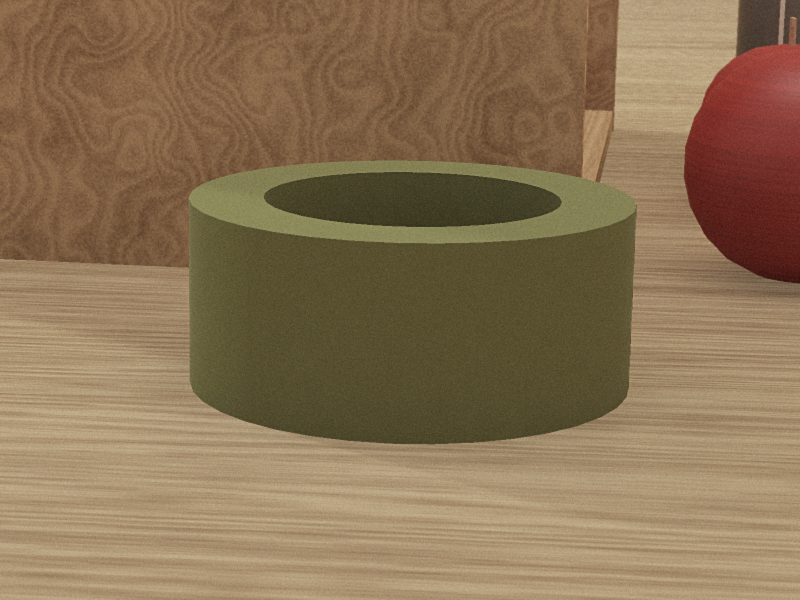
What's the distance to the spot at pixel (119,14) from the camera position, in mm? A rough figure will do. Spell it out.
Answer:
six hundred fifty-two millimetres
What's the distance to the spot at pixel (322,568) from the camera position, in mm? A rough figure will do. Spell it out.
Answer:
four hundred seven millimetres
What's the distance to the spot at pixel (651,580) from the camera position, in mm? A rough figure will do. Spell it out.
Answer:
four hundred four millimetres
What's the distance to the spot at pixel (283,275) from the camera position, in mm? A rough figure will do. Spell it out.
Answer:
four hundred eighty-seven millimetres
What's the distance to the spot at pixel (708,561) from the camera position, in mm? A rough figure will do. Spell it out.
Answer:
four hundred fifteen millimetres
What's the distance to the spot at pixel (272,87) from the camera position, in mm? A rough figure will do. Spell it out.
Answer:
six hundred fifty-one millimetres
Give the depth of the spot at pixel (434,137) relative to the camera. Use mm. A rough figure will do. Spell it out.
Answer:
six hundred forty-eight millimetres
